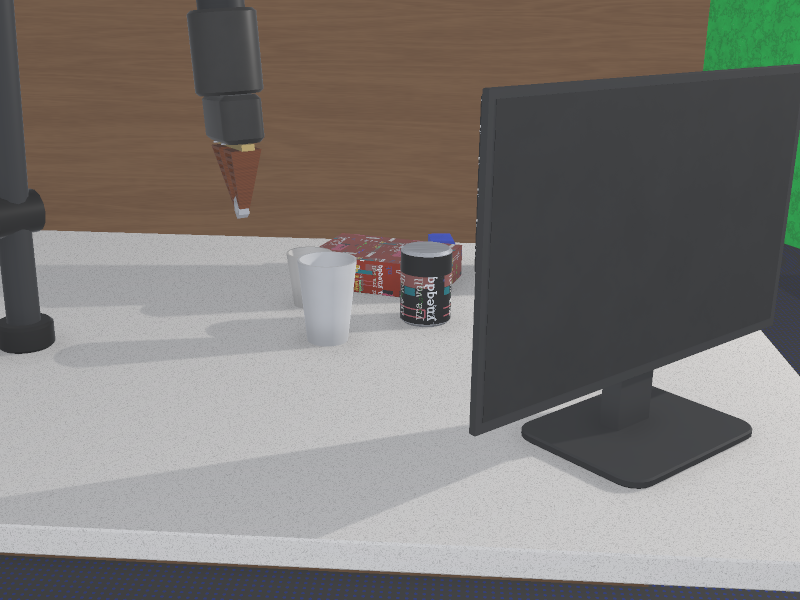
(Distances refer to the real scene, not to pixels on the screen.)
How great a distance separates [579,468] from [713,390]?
0.290 meters

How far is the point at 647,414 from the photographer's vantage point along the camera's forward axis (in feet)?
3.619

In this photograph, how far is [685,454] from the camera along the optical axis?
1022 millimetres

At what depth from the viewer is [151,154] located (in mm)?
1991

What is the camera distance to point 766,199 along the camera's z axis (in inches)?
44.65

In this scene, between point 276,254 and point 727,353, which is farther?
point 276,254

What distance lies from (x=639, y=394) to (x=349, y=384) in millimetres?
350

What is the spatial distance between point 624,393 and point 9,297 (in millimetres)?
789

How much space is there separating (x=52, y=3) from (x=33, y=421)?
3.647ft

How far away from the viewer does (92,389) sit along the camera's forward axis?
118.7 centimetres

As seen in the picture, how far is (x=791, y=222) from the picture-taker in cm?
515.0

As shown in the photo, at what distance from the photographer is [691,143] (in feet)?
3.320

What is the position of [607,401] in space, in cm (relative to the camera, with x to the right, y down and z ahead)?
(22.6, 11.1, 107.6)

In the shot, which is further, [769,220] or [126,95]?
[126,95]

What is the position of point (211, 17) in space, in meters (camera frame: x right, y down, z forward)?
(-0.168, -0.252, 0.880)

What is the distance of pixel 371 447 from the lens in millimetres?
1050

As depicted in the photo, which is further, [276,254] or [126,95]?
[126,95]
